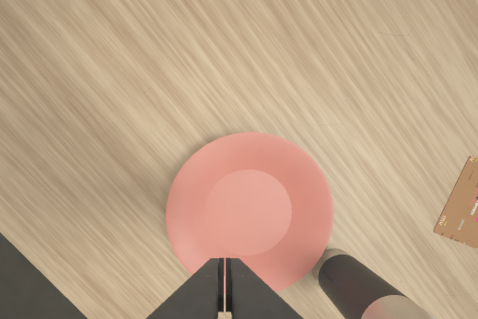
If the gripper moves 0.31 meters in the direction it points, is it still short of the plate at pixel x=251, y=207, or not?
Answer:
No.
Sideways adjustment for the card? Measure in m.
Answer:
0.258 meters right.
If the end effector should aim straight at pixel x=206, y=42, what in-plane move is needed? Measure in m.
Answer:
0.017 meters left, 0.121 meters up.
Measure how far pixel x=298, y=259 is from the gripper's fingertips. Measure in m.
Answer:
0.153 meters.
